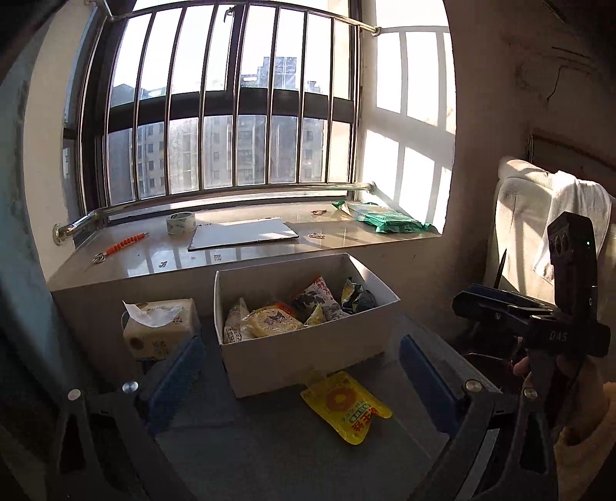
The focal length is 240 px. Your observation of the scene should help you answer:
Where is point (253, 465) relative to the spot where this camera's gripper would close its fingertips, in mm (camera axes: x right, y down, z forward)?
(-63, 215, 86)

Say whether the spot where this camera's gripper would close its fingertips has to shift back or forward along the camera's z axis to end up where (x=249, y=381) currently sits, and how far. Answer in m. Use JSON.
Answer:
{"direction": "forward", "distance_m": 0.173}

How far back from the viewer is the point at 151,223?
0.75 metres

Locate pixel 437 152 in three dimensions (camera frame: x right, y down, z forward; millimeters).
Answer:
(464, -397, 658)

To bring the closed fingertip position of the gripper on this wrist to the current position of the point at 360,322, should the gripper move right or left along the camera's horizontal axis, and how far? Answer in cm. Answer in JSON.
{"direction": "right", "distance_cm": 8.5}

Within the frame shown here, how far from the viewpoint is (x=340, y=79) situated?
849mm

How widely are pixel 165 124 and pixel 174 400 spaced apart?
0.88m

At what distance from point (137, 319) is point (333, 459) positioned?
13.81 inches

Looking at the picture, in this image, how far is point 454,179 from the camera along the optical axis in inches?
24.95

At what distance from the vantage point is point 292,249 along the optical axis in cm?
54.7

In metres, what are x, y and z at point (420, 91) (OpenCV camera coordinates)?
(0.439, -0.656, 0.622)

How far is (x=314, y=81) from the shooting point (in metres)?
0.76

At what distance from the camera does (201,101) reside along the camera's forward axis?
62.5 centimetres

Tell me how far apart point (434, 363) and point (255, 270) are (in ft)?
1.34

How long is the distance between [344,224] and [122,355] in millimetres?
768

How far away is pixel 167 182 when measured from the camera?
0.71 m

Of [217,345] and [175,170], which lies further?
[175,170]

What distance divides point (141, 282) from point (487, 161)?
1177 millimetres

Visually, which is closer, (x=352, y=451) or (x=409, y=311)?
(x=352, y=451)

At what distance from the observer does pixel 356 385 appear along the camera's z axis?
330 millimetres

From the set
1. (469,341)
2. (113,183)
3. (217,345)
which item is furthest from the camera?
(469,341)

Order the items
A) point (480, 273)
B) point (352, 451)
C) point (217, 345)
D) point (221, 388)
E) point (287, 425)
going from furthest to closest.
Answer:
point (480, 273) > point (217, 345) > point (221, 388) > point (287, 425) > point (352, 451)

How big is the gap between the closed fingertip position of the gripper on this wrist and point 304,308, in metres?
0.33

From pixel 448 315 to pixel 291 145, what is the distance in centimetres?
103.9

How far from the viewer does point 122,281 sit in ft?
1.27

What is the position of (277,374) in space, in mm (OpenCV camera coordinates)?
(-38, 156, 318)

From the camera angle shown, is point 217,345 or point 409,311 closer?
point 217,345
